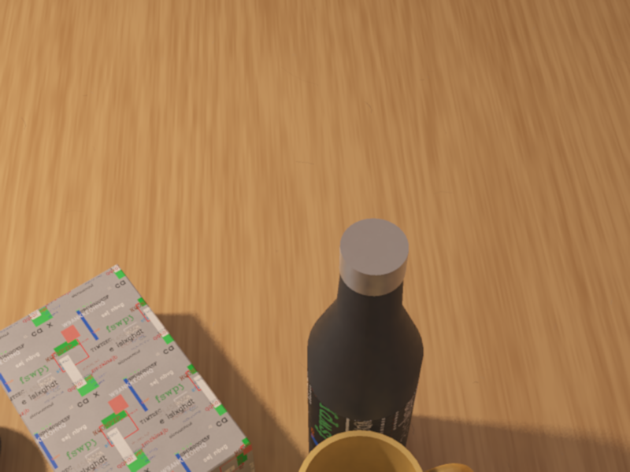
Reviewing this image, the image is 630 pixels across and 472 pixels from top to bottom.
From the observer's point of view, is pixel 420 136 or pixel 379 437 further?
pixel 420 136

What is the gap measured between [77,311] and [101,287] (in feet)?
0.07

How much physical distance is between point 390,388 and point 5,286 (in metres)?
0.33

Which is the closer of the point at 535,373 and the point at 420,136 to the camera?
the point at 535,373

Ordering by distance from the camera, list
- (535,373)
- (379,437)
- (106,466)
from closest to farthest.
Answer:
(379,437), (106,466), (535,373)

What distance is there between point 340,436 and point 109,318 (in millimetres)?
175

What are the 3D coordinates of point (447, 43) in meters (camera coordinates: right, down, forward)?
(0.114, -0.165, 0.814)

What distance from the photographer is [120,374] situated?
1.847 feet

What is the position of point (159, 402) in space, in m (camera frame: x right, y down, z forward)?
(-0.090, 0.097, 0.553)

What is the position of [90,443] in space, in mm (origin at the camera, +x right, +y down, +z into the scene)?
(-127, 117, 538)

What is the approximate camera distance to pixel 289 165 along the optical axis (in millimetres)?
737

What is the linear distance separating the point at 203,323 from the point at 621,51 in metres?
0.43

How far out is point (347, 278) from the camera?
16.42 inches

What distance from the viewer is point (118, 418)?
21.52 inches

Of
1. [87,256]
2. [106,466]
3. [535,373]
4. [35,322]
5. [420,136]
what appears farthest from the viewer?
[420,136]

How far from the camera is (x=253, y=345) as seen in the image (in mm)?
646

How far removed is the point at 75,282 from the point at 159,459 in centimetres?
18.9

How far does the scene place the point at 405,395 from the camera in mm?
483

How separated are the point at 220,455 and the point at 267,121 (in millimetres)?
315

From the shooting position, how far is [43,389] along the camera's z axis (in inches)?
21.94

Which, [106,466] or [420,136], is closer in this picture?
[106,466]

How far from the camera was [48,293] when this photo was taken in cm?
67.0

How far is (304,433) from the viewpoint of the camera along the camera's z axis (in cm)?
61.0
